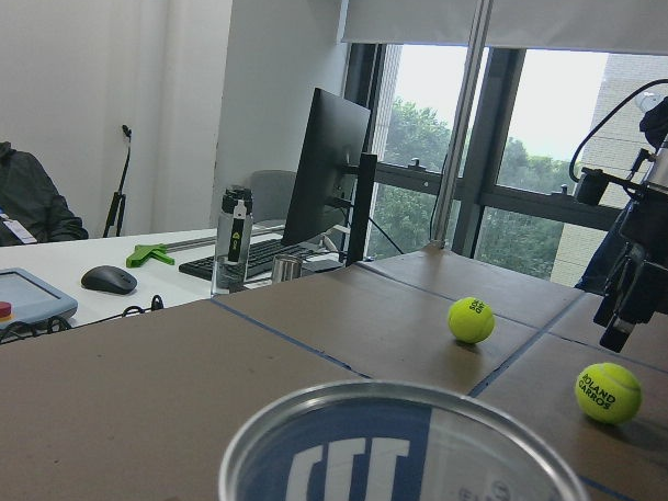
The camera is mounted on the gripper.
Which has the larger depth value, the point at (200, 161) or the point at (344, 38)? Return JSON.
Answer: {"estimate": "point at (344, 38)"}
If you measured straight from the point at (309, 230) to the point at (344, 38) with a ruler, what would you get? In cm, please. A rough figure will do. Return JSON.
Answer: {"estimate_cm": 213}
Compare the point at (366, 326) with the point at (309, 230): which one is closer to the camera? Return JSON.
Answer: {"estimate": "point at (366, 326)"}
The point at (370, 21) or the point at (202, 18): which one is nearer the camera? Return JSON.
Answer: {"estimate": "point at (202, 18)"}
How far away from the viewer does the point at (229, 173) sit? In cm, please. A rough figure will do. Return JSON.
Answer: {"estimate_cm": 247}
